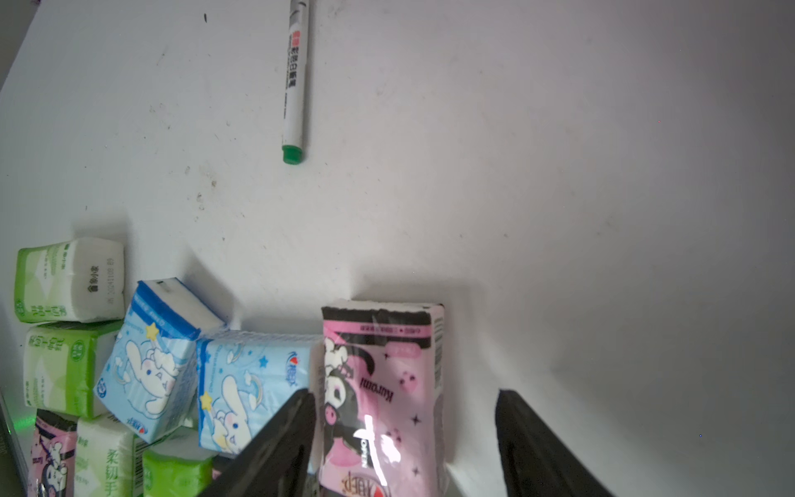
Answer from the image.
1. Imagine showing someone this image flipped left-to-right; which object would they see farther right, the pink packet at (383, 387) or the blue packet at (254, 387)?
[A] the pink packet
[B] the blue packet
[B]
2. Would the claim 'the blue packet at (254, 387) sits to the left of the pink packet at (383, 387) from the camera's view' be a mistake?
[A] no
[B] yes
[A]
